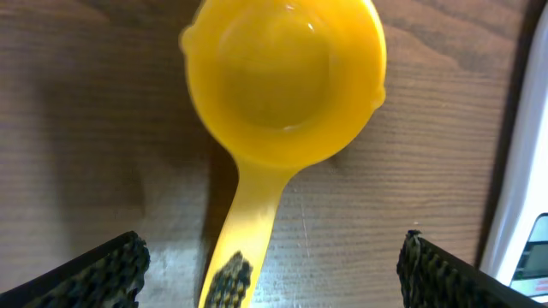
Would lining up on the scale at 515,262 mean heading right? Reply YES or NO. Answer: YES
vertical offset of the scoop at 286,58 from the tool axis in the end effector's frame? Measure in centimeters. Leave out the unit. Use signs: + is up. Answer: 5.7
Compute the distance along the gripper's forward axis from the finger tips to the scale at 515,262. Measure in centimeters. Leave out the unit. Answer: 3.7
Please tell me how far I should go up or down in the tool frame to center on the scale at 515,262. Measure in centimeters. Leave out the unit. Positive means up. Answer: -4.5
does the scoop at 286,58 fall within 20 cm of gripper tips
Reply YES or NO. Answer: YES
